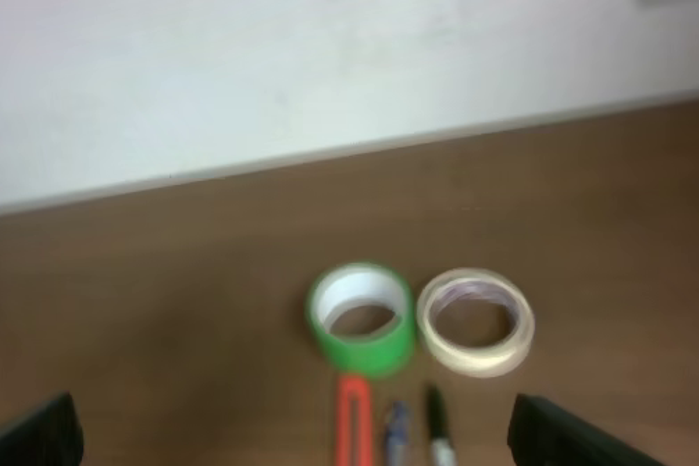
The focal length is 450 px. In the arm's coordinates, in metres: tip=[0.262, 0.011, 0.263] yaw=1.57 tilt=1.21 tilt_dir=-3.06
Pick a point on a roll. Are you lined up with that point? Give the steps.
Roll: pixel (467, 283)
Going straight down, the gripper lands: below the picture
Gap right in the picture ≈ 0.105 m
Gap up in the picture ≈ 0.235 m
Picture right, in the arm's axes = (cos(yaw), sin(yaw)) = (cos(1.57), sin(1.57)) = (0.001, 1.000)
Picture up, in the arm's axes = (-sin(yaw), cos(yaw)) = (-1.000, 0.001)
Move = gap right * picture right + gap up * picture up = 0.105 * (0.001, 1.000) + 0.235 * (-1.000, 0.001) = (-0.235, 0.105) m
New position = tip + move = (0.262, 0.011) + (-0.235, 0.105) = (0.027, 0.116) m
Length of the move = sqrt((-0.235)^2 + 0.105^2) = 0.257 m
Lined up (within 0.02 m)? 0.257 >= 0.02, so no
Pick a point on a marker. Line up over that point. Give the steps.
Marker: pixel (437, 422)
Going straight down, the gripper lands: below the picture
Gap right in the picture ≈ 0.052 m
Gap up in the picture ≈ 0.108 m
Picture right, in the arm's axes = (cos(yaw), sin(yaw)) = (cos(1.57), sin(1.57)) = (0.001, 1.000)
Picture up, in the arm's axes = (-sin(yaw), cos(yaw)) = (-1.000, 0.001)
Move = gap right * picture right + gap up * picture up = 0.052 * (0.001, 1.000) + 0.108 * (-1.000, 0.001) = (-0.108, 0.052) m
New position = tip + move = (0.262, 0.011) + (-0.108, 0.052) = (0.154, 0.063) m
Length of the move = sqrt((-0.108)^2 + 0.052^2) = 0.120 m
Lined up to begin with (within 0.02 m)? 0.120 >= 0.02, so no
